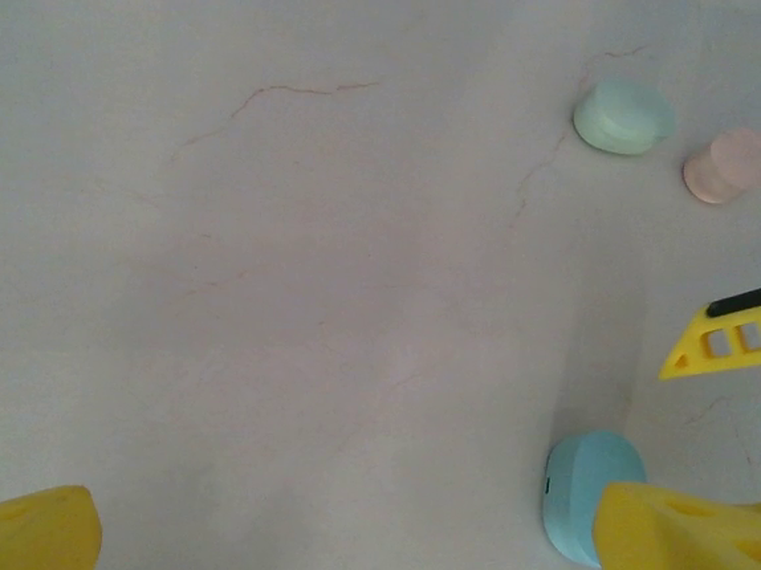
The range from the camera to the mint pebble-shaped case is 307 mm.
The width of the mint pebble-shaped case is 56 mm.
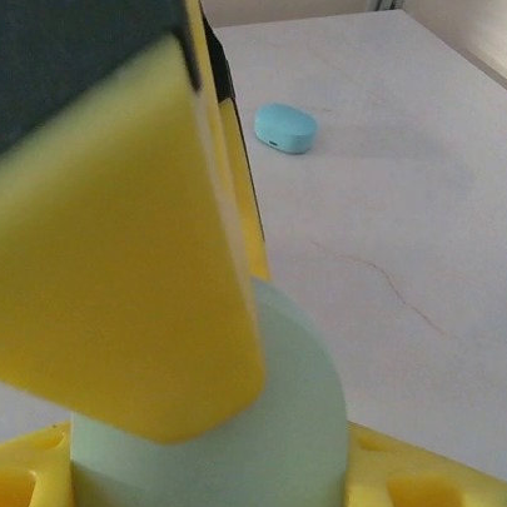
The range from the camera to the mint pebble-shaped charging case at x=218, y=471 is 69 mm.
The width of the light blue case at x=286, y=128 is 58 mm.
